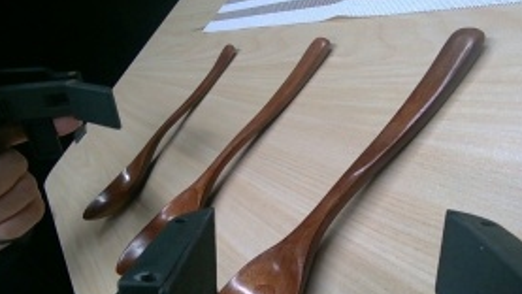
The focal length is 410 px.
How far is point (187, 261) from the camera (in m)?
0.082
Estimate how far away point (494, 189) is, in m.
0.133
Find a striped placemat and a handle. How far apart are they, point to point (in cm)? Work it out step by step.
Striped placemat: at (266, 4), depth ~ 35.3 cm
Handle: at (456, 59), depth ~ 16.4 cm
Gap in the image plane ~ 14.4 cm
Depth gap = 35.3 - 16.4 = 18.9 cm
Total distance = sqrt(gap in the image plane**2 + depth gap**2) = sqrt(14.4**2 + 18.9**2) = 23.8 cm
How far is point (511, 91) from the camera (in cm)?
14.8
